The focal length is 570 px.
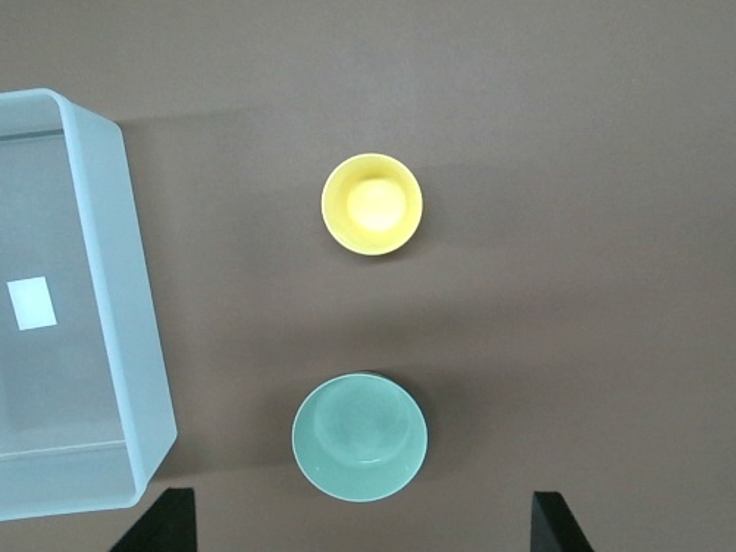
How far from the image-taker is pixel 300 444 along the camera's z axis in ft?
1.733

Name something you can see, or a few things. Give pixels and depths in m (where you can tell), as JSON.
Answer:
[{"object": "bowl", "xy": [362, 435], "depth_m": 0.549}, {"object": "cup", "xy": [372, 204], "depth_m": 0.509}, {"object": "clear bin", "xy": [91, 369]}]

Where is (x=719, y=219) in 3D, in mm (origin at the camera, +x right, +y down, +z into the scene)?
(323, -52, 502)

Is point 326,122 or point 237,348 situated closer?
point 326,122

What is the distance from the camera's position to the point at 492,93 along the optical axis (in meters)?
0.498

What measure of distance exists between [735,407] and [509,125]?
35.0cm

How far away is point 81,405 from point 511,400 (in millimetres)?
411

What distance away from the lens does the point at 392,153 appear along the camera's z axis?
510mm

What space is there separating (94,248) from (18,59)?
0.701ft

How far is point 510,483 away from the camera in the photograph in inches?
21.56

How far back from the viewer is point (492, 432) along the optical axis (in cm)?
54.1

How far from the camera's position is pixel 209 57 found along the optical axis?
506 millimetres

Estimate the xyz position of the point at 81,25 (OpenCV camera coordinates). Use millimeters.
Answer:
(-247, -216, 508)

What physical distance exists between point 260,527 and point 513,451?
0.858 feet

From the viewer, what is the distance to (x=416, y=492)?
554mm

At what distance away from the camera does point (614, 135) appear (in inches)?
19.57

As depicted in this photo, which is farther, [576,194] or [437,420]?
[437,420]
